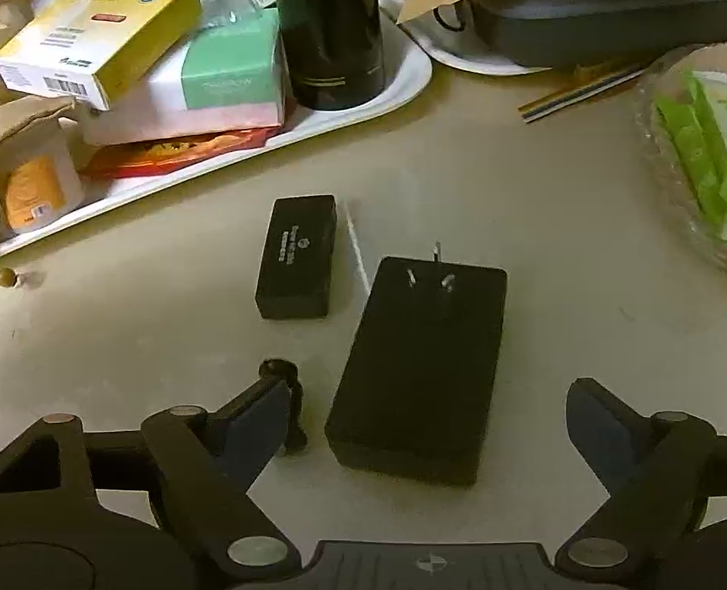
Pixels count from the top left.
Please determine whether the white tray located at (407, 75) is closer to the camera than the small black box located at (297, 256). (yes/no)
no
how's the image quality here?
it's a bit dim and soft, with a yellowish tint and some grain, but the main objects are still easy to make out.
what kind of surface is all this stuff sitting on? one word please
table
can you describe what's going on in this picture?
a two-jawed gripper is open over a pale surface, with a black power adapter lying between its jaws, prongs up. a smaller black box and a little dark object lie nearby. behind them there's a white tray holding boxes and packets, plus a clear bowl with something green in it at the right.
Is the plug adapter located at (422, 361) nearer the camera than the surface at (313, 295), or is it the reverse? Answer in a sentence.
The nearer one is the plug adapter located at (422, 361).
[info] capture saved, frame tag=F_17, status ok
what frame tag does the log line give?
the frame tag in the log line is F_17.
